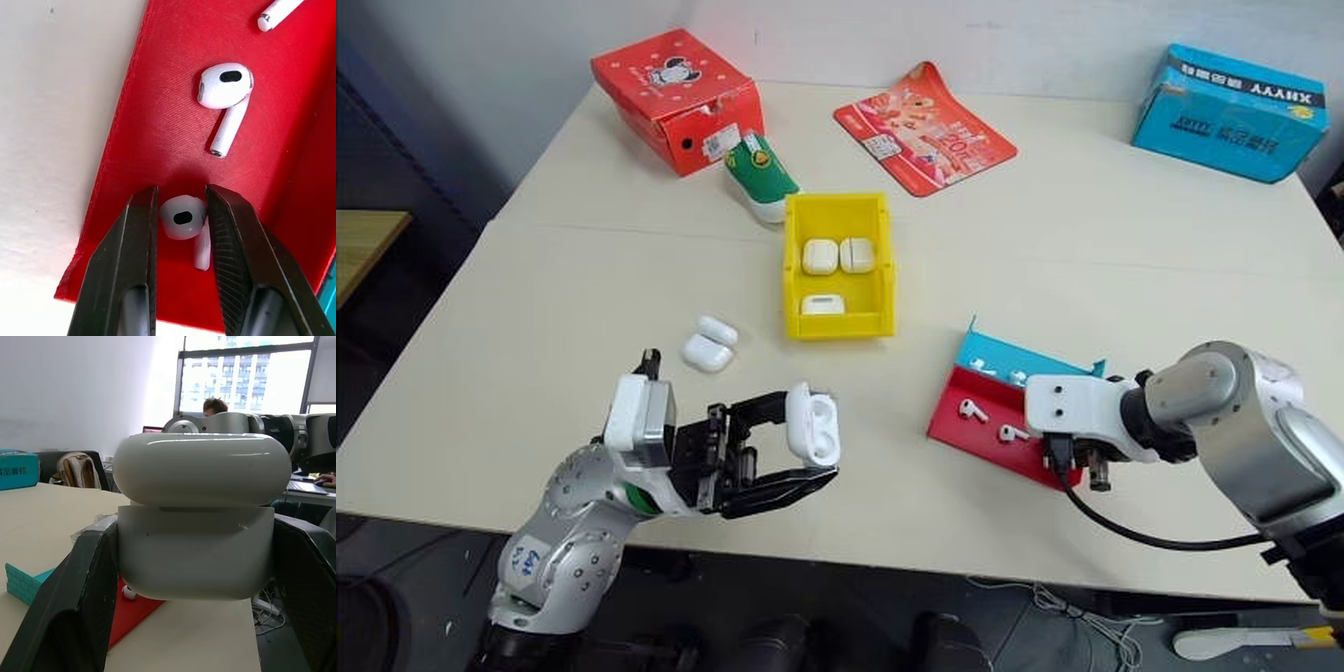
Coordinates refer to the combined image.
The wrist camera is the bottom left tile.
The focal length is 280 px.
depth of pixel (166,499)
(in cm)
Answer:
Close to 7.9 centimetres.
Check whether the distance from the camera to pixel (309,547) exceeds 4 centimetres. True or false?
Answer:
True
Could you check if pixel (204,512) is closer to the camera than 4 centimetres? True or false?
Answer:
False
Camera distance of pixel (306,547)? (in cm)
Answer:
That's 7.0 centimetres.
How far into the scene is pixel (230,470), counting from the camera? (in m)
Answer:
Roughly 0.074 metres.
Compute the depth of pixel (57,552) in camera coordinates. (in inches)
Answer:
Pixel (57,552) sits about 16.1 inches away.
